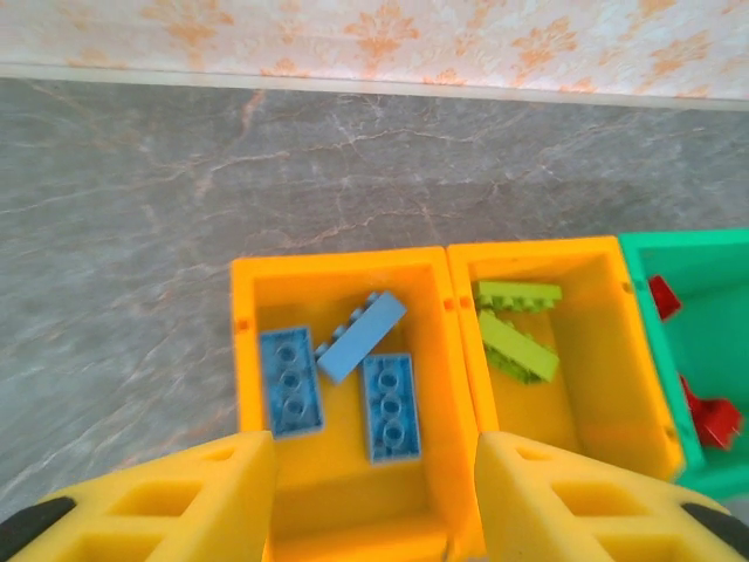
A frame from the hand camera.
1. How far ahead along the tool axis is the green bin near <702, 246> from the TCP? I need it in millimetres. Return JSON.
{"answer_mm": 226}
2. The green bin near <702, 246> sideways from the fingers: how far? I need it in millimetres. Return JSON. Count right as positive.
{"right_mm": 224}
